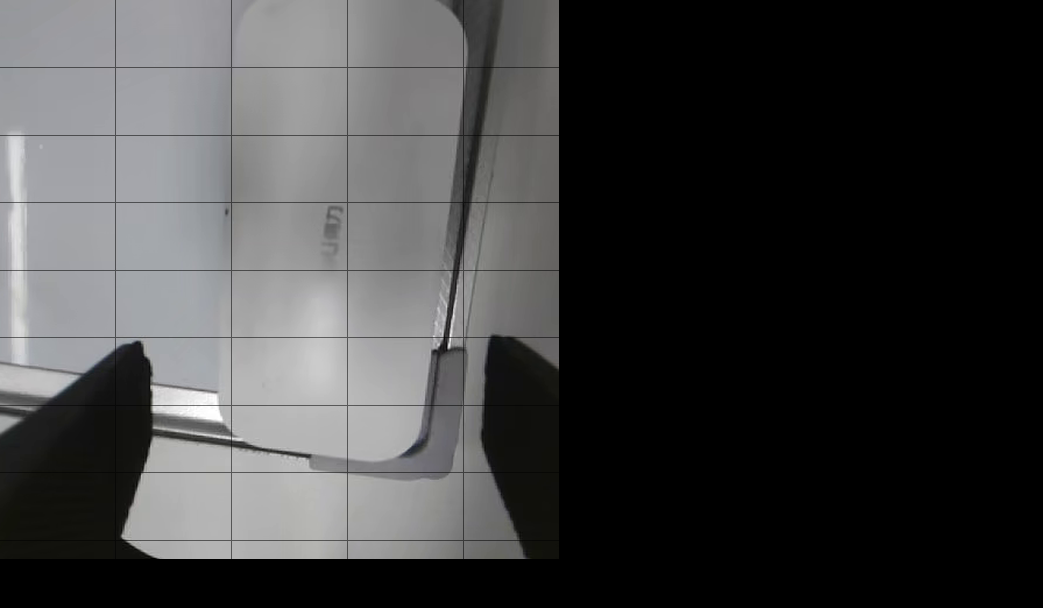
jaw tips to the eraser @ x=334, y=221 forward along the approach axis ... 55 millimetres.
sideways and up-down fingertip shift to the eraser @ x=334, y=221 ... Right 7 millimetres / up 15 millimetres.
